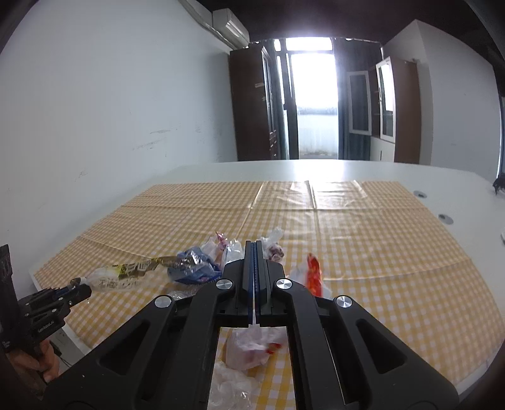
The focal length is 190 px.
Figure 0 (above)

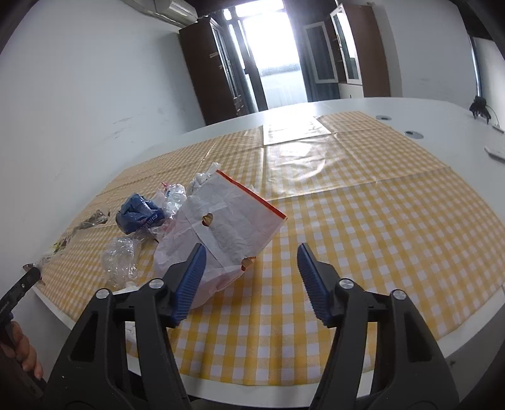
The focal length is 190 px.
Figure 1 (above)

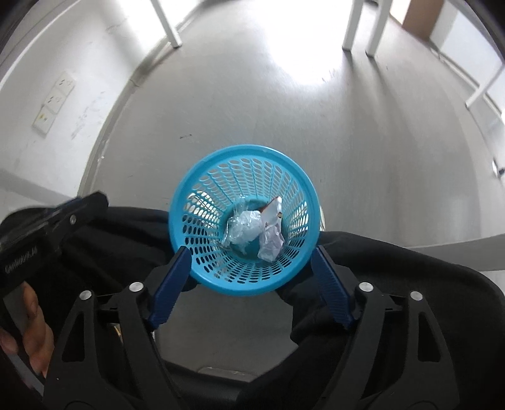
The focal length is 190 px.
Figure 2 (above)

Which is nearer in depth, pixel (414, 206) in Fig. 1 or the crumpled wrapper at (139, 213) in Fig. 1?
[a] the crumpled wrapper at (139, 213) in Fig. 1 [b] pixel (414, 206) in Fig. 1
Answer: [b]
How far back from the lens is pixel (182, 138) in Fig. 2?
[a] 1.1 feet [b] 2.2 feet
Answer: [b]
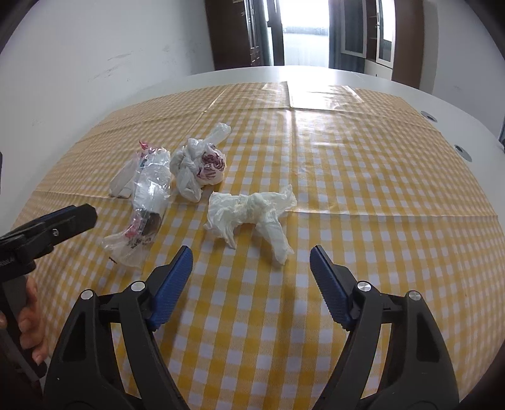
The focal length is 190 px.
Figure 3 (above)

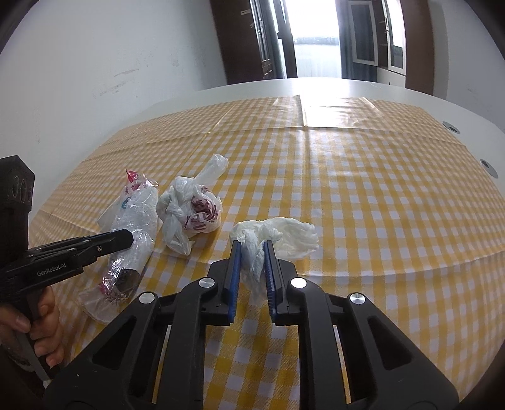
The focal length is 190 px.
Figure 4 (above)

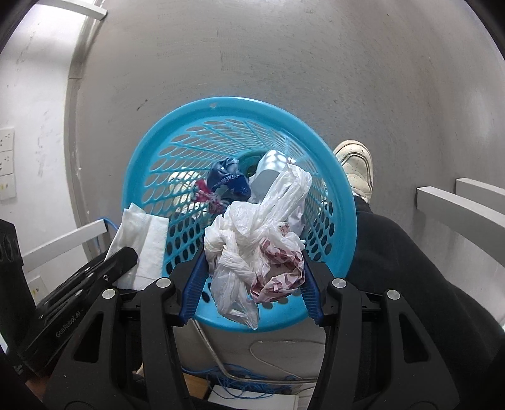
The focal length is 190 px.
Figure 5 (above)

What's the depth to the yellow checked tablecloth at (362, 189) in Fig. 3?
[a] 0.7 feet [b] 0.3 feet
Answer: [a]
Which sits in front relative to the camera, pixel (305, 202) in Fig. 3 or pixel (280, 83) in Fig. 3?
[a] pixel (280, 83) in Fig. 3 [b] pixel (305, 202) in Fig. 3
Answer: [b]
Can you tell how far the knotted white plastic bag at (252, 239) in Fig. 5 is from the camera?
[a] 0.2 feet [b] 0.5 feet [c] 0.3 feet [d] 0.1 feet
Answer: [c]
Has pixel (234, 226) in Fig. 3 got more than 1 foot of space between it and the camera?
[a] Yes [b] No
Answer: [b]
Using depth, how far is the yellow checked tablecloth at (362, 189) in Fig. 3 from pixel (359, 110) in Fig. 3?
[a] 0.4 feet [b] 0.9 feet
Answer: [b]
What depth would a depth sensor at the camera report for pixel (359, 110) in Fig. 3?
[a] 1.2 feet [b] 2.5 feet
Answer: [a]
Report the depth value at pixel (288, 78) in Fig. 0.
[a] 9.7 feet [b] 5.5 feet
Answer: [a]
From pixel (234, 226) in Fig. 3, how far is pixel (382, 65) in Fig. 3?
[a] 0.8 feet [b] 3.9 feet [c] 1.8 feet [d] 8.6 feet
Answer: [d]
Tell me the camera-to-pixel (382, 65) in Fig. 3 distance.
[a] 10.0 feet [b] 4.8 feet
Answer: [b]
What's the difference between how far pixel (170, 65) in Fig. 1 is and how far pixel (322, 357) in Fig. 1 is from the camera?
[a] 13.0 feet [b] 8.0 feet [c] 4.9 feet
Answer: [c]
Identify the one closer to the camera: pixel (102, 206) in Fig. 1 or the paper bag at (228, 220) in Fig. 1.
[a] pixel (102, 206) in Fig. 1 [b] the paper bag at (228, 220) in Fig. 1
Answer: [b]
